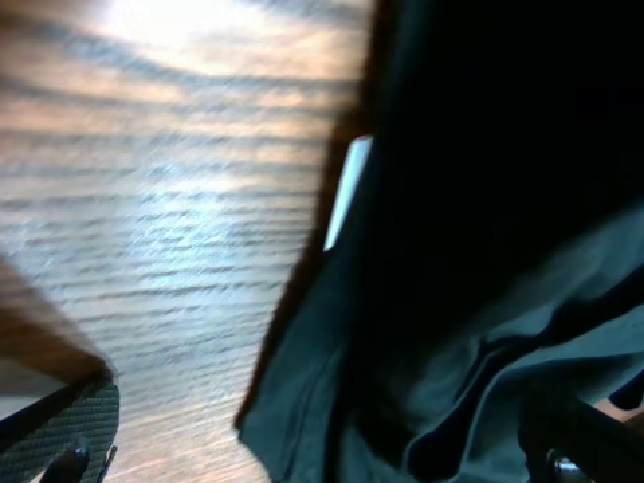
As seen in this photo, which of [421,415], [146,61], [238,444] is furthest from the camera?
[238,444]

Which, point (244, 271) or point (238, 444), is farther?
point (238, 444)

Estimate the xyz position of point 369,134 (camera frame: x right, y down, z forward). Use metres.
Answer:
(0.010, -0.021, 0.088)

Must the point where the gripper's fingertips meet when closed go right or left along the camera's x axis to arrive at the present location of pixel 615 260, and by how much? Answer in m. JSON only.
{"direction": "right", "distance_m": 0.096}

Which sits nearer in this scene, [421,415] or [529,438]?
[529,438]

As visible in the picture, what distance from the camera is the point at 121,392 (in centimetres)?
9.9

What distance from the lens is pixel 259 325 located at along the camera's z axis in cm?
10.7

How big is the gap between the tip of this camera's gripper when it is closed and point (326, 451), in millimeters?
63

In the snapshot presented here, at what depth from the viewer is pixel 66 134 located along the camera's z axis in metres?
0.063

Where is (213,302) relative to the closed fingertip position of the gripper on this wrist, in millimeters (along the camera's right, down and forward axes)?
(-23, -21, 1)

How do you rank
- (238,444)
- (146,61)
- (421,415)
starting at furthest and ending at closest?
(238,444) → (421,415) → (146,61)

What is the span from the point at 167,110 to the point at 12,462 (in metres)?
0.058

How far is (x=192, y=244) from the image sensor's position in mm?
84

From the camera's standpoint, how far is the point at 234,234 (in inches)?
3.44

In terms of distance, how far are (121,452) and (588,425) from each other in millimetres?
108

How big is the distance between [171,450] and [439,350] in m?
0.080

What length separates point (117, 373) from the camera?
9.5 cm

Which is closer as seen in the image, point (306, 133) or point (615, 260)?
point (306, 133)

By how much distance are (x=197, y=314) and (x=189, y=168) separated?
0.118 ft

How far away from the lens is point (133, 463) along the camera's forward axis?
0.384ft

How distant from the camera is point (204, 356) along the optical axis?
0.104m

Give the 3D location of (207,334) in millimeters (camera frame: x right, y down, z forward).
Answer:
(-27, 22, 100)

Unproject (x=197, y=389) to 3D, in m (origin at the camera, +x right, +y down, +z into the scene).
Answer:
(-0.032, 0.038, 0.111)

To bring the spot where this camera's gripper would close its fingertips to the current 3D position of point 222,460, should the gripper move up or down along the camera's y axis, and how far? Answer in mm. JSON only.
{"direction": "down", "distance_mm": 36}

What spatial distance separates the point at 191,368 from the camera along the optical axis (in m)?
0.105

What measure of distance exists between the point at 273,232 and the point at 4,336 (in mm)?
52

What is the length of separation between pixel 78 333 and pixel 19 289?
0.015 m
